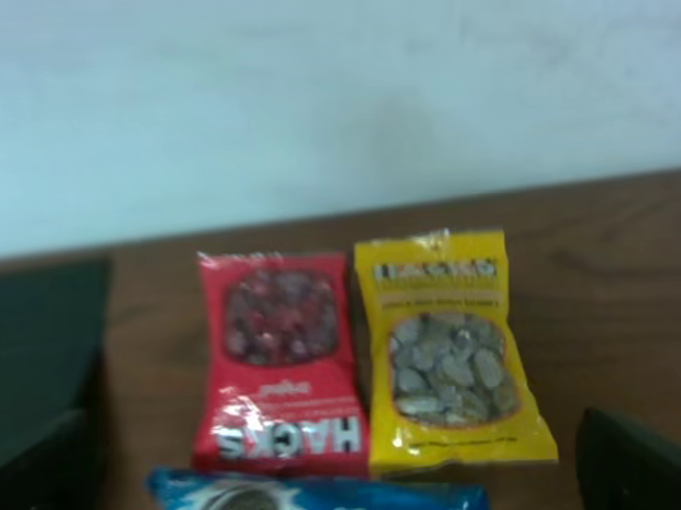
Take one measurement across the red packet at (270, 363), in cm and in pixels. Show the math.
Actual size ≈ 9.4 cm
Endpoints: (210, 362), (355, 365)
Size in pixels = √((355 − 210)² + (365 − 362)²) = 145 px
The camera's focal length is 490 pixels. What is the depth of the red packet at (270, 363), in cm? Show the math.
Distance from the camera = focal length × actual size ÷ size in pixels = 490 × 9.4 ÷ 145 = 31.8 cm
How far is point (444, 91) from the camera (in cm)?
36.7
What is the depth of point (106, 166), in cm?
37.3
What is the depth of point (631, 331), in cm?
34.7
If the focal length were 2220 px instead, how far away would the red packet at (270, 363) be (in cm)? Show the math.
Distance from the camera = focal length × actual size ÷ size in pixels = 2220 × 9.4 ÷ 145 = 143.9 cm
